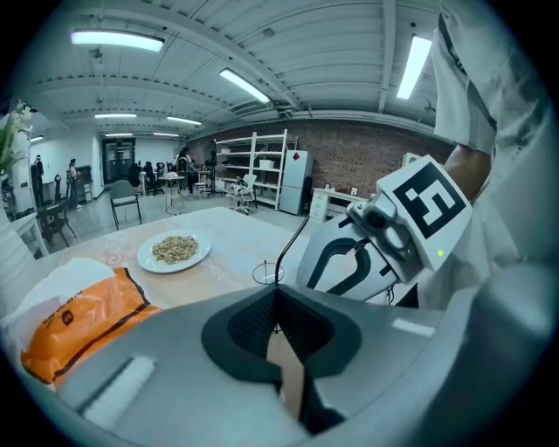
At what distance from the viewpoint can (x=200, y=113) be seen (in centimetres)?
341.2

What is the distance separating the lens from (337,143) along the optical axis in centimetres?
283.4

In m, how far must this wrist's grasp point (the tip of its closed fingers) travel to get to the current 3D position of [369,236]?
0.096

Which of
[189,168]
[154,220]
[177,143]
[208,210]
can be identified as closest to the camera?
[208,210]

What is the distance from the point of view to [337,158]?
292.7 centimetres

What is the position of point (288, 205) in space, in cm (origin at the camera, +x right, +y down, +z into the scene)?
(33.7, -36.6, 324.7)

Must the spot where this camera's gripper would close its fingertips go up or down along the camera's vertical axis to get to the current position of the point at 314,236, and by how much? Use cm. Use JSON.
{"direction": "up", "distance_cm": 3.5}

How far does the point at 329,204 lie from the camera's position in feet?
9.421

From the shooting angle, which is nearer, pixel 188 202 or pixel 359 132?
pixel 359 132

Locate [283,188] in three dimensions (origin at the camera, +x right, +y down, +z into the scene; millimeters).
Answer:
(207, -804, 3217)

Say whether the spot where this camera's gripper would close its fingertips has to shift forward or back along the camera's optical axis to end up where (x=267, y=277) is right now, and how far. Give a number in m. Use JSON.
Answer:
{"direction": "forward", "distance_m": 0.104}

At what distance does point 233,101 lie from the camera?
288.4cm

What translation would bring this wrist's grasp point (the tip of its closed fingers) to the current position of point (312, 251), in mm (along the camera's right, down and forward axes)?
(33, -19, 30)

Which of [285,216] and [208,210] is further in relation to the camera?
[285,216]

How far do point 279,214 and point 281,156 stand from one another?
143.4 centimetres

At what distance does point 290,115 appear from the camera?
3.025 meters

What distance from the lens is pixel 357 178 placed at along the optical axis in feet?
9.129

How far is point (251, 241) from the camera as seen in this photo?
0.318 m

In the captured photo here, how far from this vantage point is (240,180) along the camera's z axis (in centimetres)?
287.1

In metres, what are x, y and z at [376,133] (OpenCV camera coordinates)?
(2.378, -2.058, 2.302)

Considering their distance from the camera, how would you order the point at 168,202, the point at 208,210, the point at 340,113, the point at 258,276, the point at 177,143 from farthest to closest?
1. the point at 177,143
2. the point at 168,202
3. the point at 340,113
4. the point at 208,210
5. the point at 258,276

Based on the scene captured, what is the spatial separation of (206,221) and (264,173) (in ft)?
11.978

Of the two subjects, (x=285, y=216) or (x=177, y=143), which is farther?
(x=177, y=143)

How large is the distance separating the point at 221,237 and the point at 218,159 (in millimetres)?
5252

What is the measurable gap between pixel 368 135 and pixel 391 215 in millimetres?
3725

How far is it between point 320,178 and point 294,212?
1167 mm

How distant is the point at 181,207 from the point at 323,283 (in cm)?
352.4
